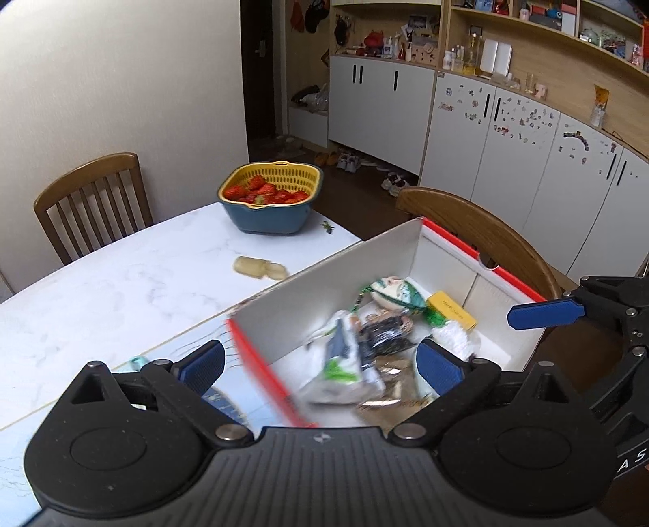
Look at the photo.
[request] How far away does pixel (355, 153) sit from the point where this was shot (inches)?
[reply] About 103.0 in
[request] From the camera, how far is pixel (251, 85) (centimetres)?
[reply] About 255.8 cm
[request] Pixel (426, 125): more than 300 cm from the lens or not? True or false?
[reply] False
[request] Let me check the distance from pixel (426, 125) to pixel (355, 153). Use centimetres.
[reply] About 91.2 cm
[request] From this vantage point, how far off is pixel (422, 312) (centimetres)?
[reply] About 38.0 cm
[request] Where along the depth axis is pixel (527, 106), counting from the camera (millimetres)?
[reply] About 1209 mm
